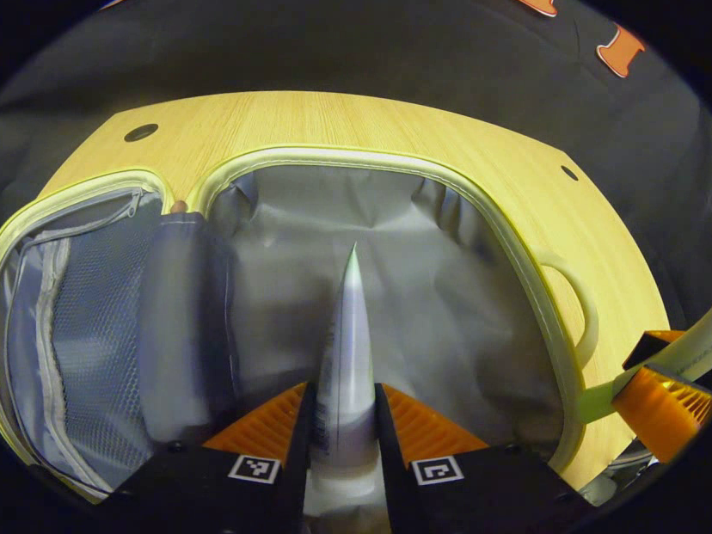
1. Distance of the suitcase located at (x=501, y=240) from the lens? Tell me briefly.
The suitcase located at (x=501, y=240) appears at a camera distance of 190 millimeters.
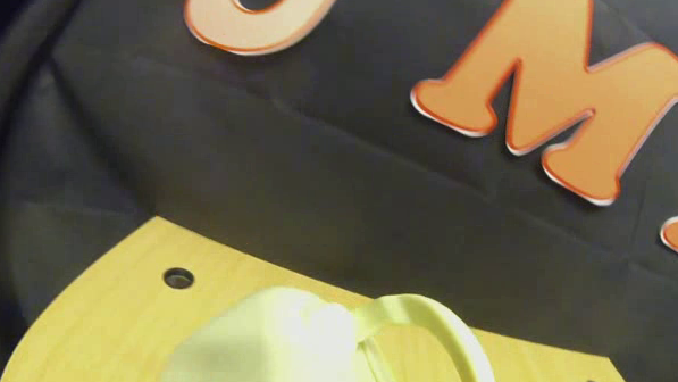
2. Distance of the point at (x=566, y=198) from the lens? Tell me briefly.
The point at (x=566, y=198) appears at a camera distance of 502 millimeters.
